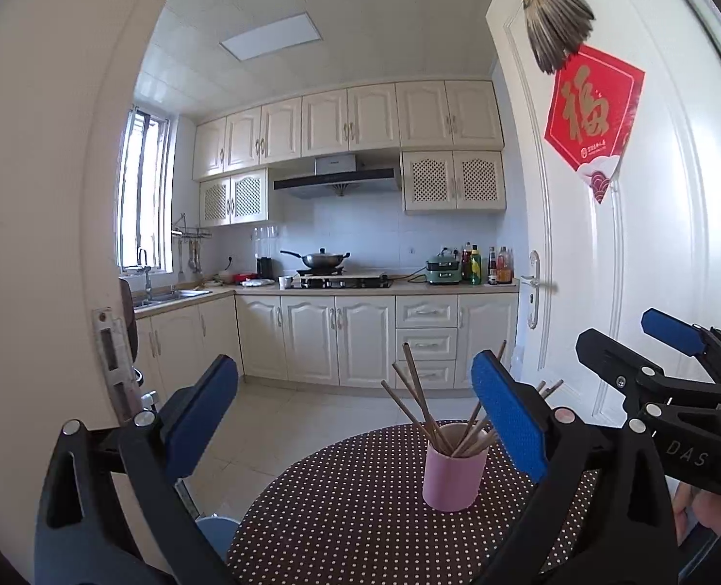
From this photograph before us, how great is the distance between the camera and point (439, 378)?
1.914 metres

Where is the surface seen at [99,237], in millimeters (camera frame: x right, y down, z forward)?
(-248, -47, 200)

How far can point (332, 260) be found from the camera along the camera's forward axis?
220.4 centimetres

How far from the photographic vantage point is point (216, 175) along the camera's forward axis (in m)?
2.219

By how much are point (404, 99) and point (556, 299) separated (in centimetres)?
179.2

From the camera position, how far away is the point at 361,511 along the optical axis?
12.94 inches

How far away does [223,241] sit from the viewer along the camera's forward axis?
267.2cm

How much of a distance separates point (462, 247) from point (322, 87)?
5.440 ft

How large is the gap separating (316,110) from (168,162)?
1316 mm

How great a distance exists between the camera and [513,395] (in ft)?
0.276

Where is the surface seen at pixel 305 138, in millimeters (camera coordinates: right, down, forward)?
(-404, -1138, 1992)

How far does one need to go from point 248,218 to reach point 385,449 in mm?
2238

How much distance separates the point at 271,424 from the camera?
5.367 ft

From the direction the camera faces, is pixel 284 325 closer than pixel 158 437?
No

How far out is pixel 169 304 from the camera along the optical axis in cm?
145.9

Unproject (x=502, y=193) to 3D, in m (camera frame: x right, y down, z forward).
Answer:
(1.021, -0.692, 1.885)

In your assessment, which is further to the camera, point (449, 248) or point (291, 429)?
point (449, 248)

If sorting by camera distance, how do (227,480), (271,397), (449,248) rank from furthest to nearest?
(449,248), (271,397), (227,480)

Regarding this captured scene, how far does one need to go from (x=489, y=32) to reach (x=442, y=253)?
1.616 meters

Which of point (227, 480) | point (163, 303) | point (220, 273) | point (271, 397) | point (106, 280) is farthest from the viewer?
point (220, 273)

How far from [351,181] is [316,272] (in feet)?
2.376

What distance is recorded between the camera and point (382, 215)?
2329mm
